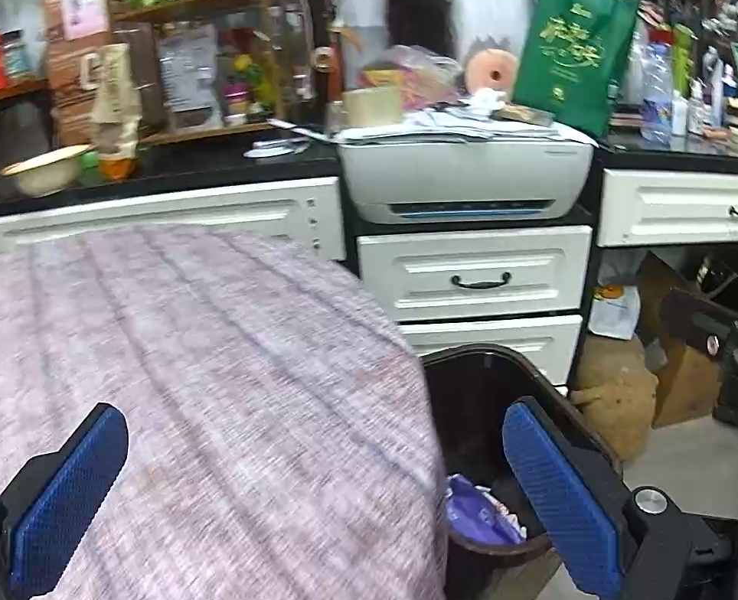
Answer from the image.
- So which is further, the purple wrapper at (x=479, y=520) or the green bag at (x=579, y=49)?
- The green bag
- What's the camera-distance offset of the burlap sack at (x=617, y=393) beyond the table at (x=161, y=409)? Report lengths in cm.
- 67.1 centimeters
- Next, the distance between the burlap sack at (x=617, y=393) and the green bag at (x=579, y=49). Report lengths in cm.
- 73.8 centimeters
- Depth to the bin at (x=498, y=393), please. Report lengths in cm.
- 62.6 centimeters
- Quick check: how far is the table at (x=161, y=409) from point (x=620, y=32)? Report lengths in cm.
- 89.8 centimeters
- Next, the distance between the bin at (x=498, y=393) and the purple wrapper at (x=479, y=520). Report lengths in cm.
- 17.4 centimeters
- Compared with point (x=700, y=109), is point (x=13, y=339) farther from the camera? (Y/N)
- N
